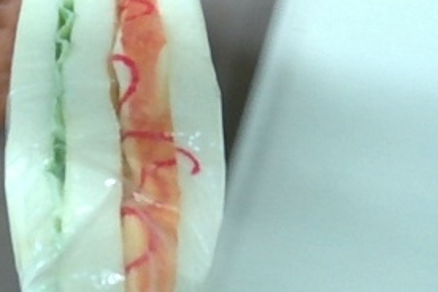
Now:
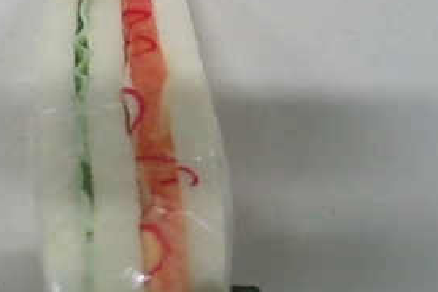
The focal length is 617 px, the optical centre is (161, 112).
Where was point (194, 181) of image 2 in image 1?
moved
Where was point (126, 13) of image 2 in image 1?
moved
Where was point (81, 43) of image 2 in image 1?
moved
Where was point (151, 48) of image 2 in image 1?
moved
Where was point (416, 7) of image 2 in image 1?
out of view
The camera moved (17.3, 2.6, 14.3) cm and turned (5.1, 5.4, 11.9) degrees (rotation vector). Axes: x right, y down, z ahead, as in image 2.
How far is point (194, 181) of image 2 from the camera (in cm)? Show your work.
Same point in image 1: it moved, so can't triangulate
Estimated depth ≈ 15.3 cm
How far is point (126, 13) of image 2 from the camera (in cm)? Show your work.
Same point in image 1: it moved, so can't triangulate
Estimated depth ≈ 18.7 cm
